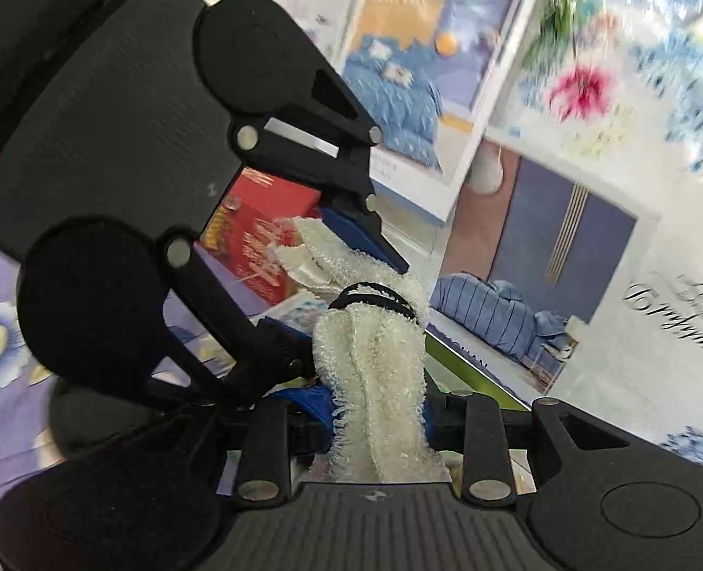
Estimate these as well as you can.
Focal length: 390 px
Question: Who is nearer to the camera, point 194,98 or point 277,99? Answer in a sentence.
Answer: Point 194,98 sits closer.

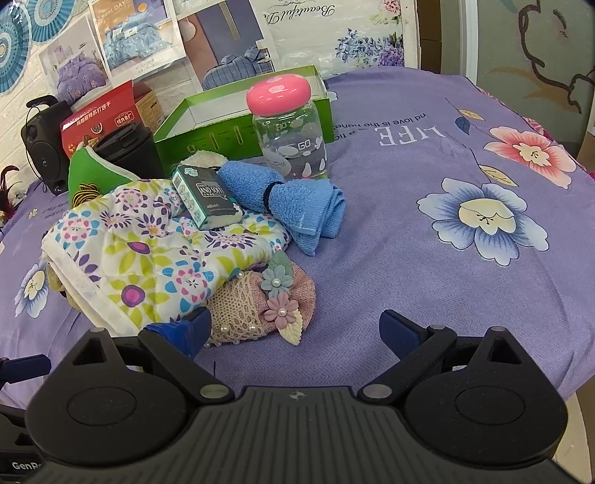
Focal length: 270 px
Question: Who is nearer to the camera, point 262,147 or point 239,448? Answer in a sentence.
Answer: Point 239,448 sits closer.

